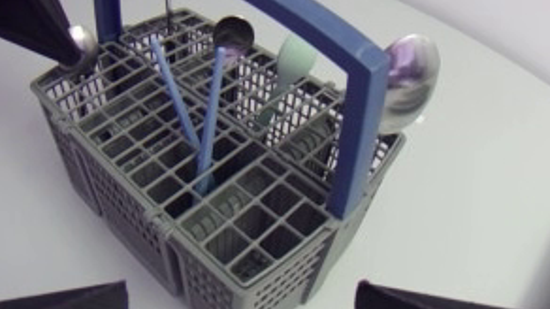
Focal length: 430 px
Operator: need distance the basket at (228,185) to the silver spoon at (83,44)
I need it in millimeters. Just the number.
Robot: 140
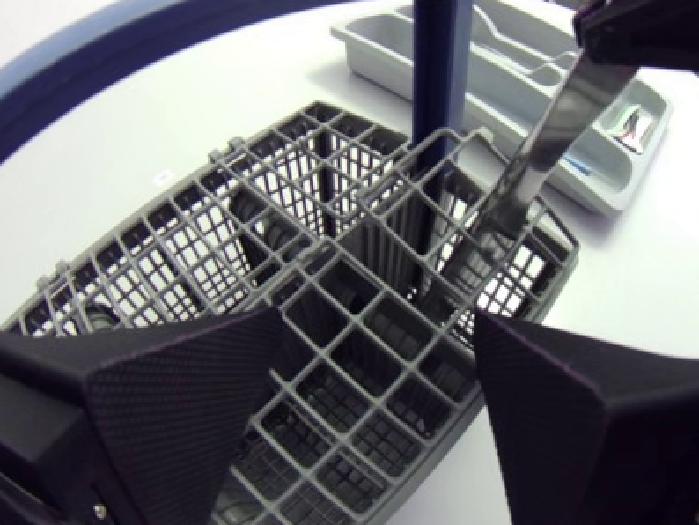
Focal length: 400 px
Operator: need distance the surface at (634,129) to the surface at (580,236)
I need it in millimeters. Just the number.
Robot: 211
